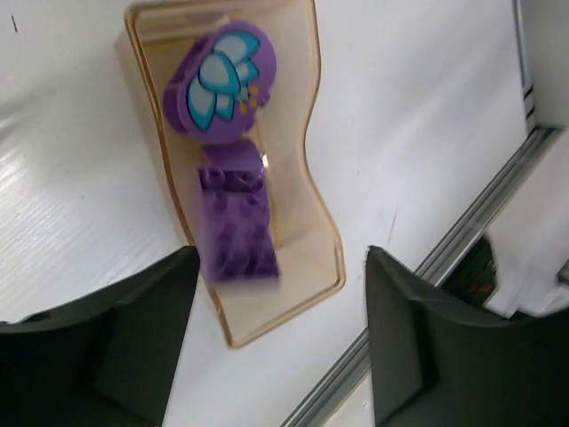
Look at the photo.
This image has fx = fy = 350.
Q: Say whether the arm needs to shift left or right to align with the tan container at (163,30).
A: left
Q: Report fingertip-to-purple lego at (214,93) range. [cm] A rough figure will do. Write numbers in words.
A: eight centimetres
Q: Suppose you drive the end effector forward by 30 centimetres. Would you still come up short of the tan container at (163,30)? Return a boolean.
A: false
